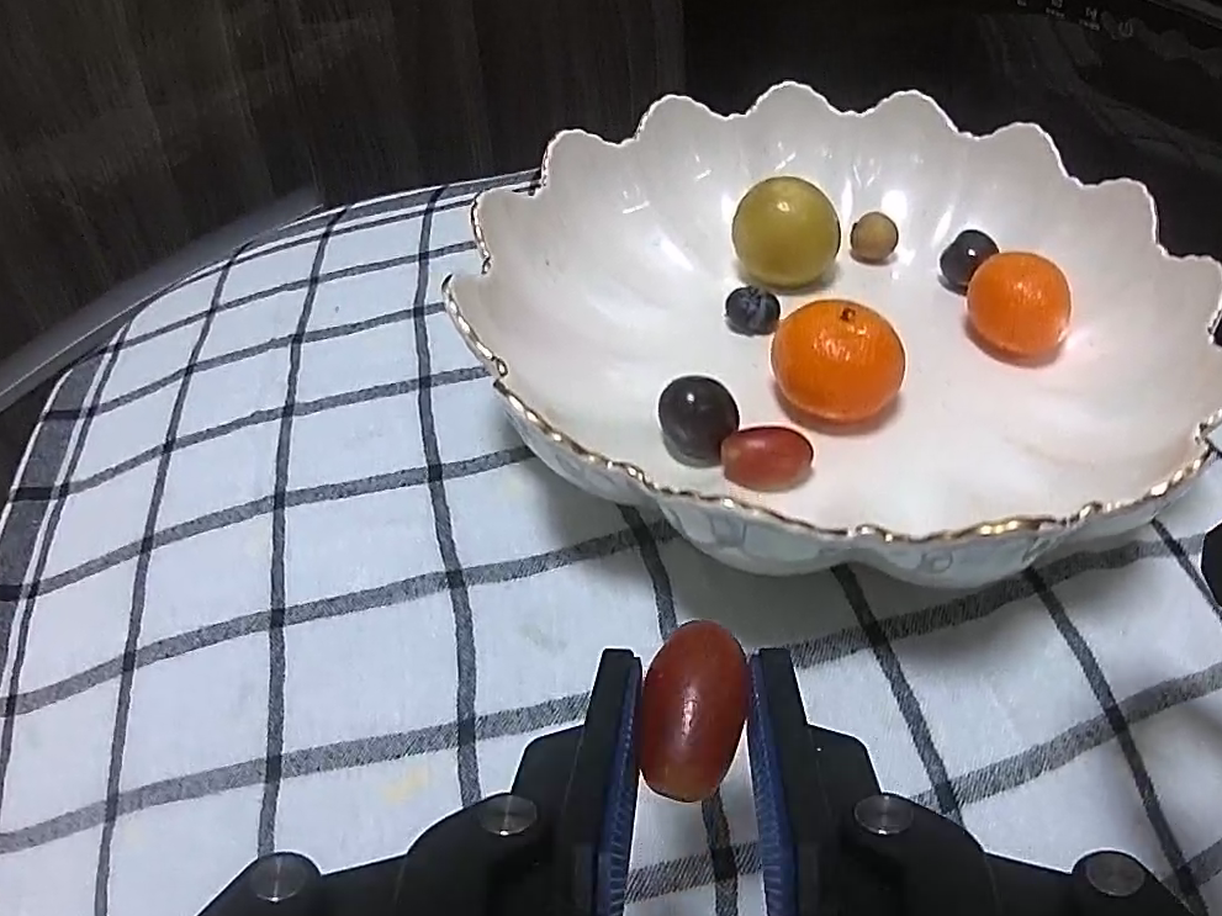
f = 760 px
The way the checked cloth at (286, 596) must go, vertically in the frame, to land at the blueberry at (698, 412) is up.
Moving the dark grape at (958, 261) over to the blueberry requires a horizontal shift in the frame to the left.
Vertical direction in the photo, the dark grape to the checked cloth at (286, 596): down.
